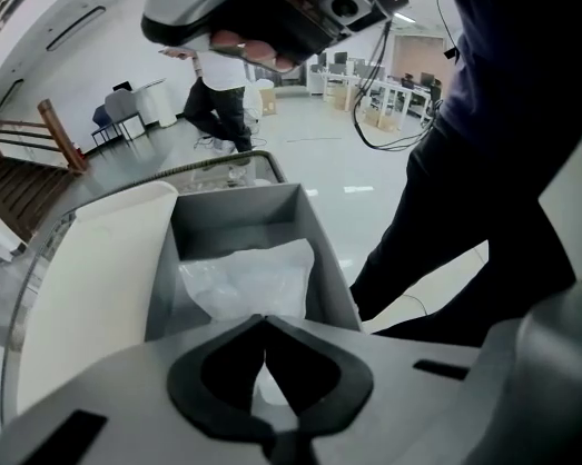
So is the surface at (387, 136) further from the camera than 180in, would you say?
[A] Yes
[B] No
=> [B]
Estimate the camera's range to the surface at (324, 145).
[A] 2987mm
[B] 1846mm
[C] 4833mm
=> [B]
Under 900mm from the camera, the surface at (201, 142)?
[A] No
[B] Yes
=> [A]
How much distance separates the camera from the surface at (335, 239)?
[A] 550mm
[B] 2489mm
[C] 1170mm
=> [C]
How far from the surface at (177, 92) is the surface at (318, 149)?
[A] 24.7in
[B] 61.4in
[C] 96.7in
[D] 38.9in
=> [C]
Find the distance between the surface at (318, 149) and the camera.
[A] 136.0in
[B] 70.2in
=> [B]
